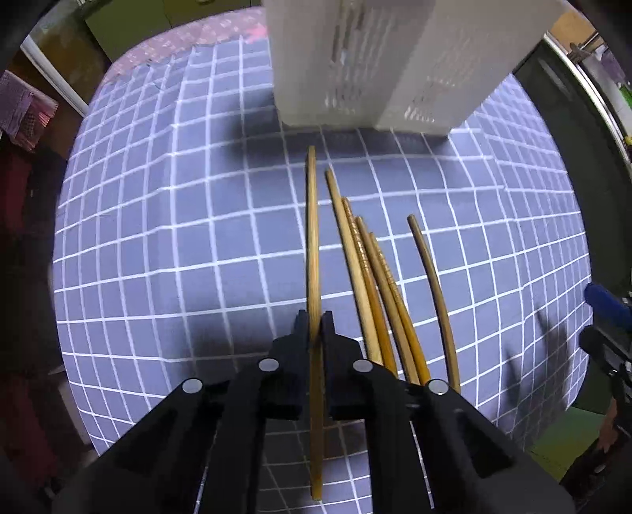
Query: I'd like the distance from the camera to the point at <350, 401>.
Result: 6.5 centimetres
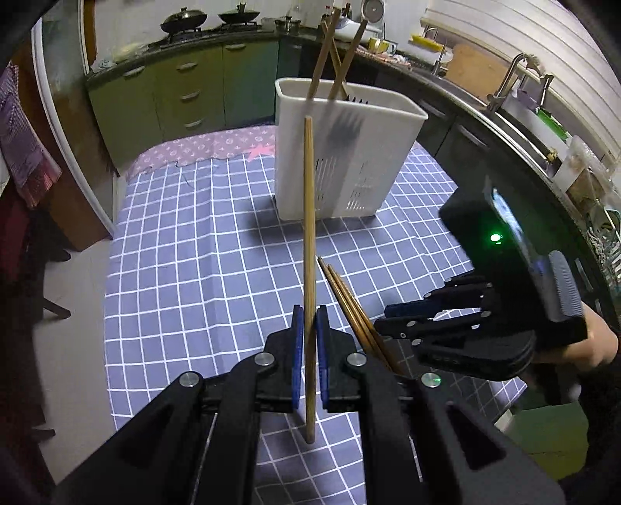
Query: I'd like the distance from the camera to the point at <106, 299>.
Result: 20.1 centimetres
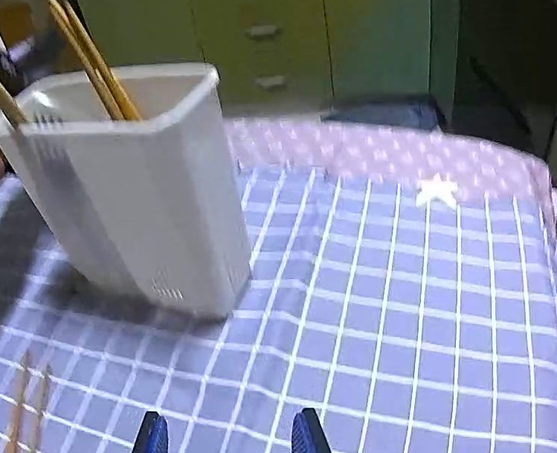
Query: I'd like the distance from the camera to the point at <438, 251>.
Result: 33.4 centimetres
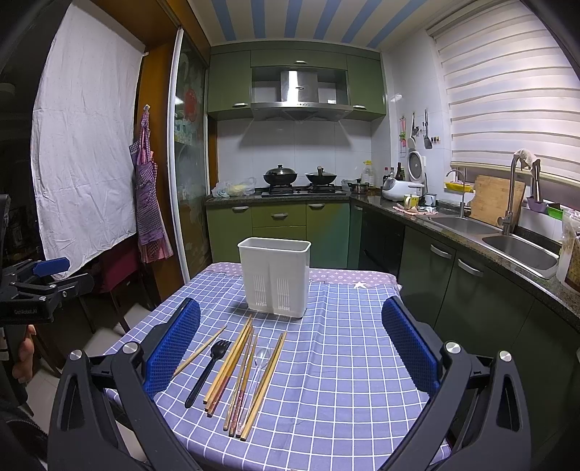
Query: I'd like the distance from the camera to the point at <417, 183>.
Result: 148.9 centimetres
